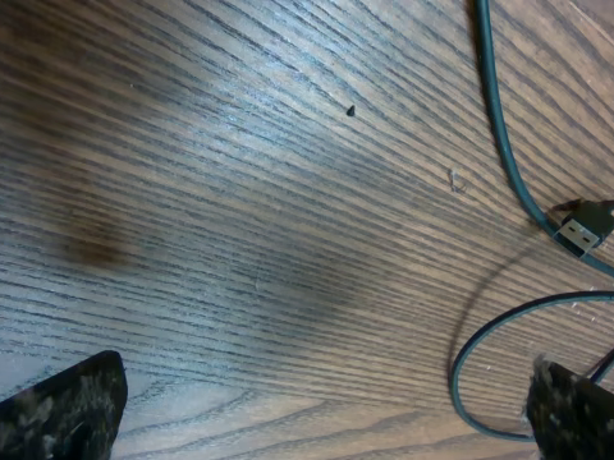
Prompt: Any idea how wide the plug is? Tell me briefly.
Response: A grasp on the plug requires a jaw opening of about 2.1 cm.

